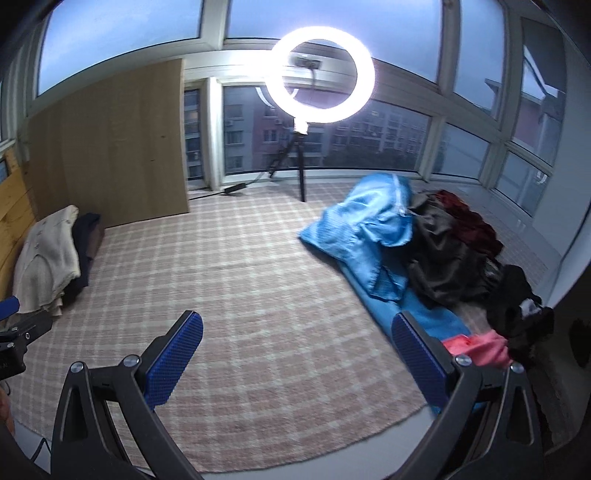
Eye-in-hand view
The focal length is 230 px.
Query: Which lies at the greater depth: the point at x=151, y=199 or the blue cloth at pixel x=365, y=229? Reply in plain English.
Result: Of the point at x=151, y=199 and the blue cloth at pixel x=365, y=229, the one sitting further away is the point at x=151, y=199.
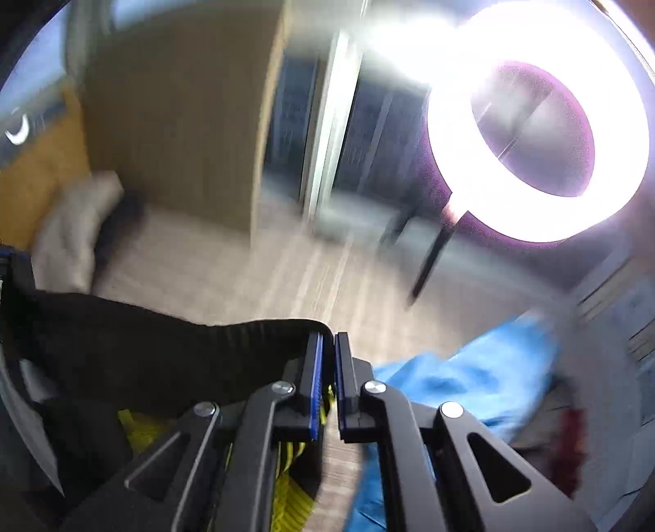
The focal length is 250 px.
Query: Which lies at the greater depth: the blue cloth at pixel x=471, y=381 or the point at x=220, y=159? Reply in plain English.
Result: Of the blue cloth at pixel x=471, y=381 and the point at x=220, y=159, the one sitting further away is the point at x=220, y=159.
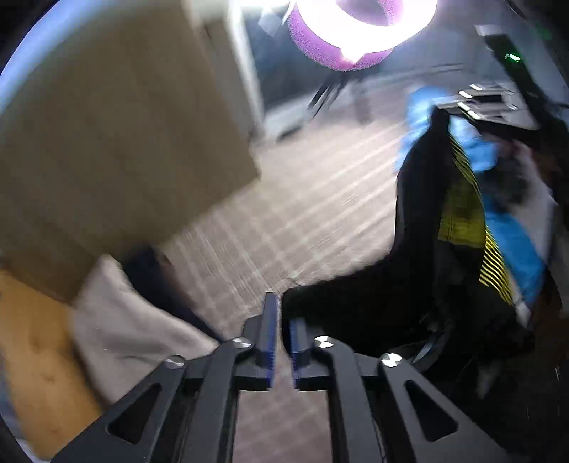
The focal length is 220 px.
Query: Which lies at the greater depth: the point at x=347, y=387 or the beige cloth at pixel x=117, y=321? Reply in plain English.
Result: Of the point at x=347, y=387 and the beige cloth at pixel x=117, y=321, the one sitting further away is the beige cloth at pixel x=117, y=321.
